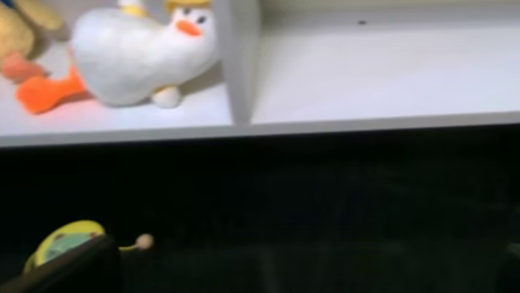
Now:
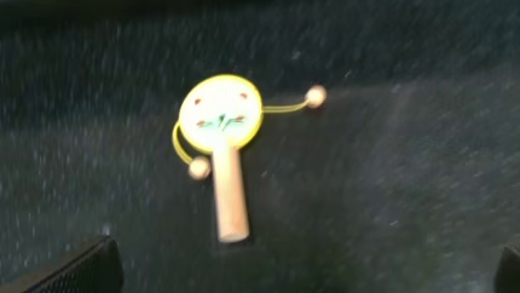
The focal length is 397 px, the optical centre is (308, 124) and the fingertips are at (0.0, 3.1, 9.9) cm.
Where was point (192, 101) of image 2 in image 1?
[56, 235]
